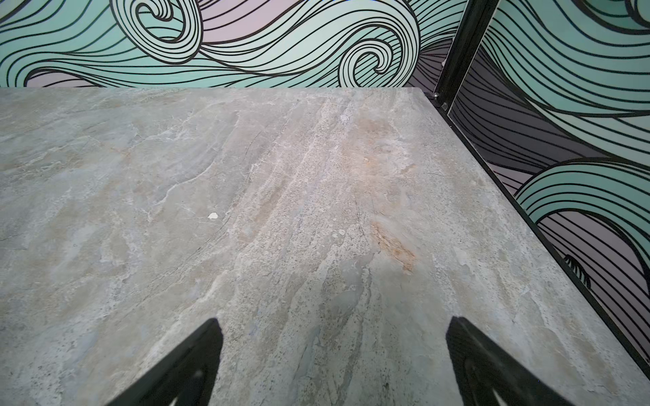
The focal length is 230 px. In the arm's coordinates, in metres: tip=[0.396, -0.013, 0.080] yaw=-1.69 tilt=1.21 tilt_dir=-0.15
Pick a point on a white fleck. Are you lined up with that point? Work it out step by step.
White fleck: pixel (213, 215)
Going straight down, the gripper lands at: (322, 365)
Error right in the picture ≈ -0.108 m
Error up in the picture ≈ 0.109 m
Picture right, in the arm's axes = (cos(yaw), sin(yaw)) = (cos(-1.69), sin(-1.69)) = (-0.119, -0.993)
Picture up, in the arm's axes = (-sin(yaw), cos(yaw)) = (0.993, -0.119)
Move = error right × picture right + error up × picture up = -0.108 × (-0.119, -0.993) + 0.109 × (0.993, -0.119) = (0.121, 0.094) m
New position = tip + move = (0.396, -0.013) + (0.121, 0.094) = (0.517, 0.081) m
Distance to move = √(0.121² + 0.094²) = 0.153 m
Lined up (within 0.02 m)? 0.153 ≥ 0.02, so no
